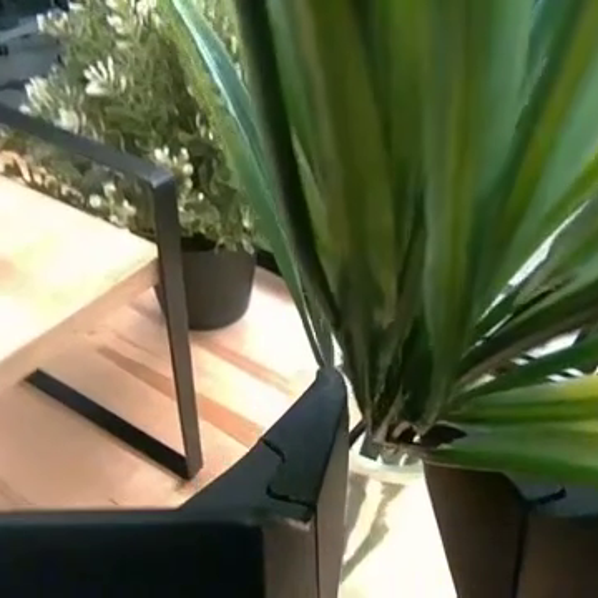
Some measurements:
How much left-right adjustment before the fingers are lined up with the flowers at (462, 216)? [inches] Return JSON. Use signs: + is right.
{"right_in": 0.2}
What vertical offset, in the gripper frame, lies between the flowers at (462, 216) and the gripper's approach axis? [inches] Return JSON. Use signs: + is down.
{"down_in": -1.6}
